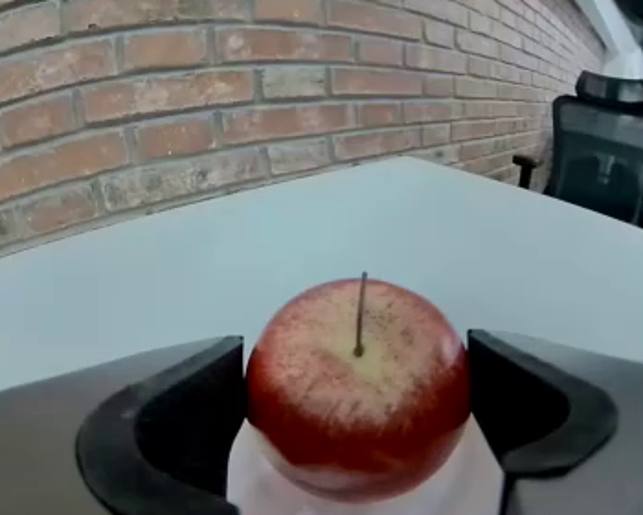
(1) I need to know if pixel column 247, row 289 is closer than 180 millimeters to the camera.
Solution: No
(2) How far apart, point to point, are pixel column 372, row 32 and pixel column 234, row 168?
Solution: Approximately 340 millimeters
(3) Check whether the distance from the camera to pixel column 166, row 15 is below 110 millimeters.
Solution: No
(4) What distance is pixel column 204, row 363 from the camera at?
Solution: Approximately 91 millimeters
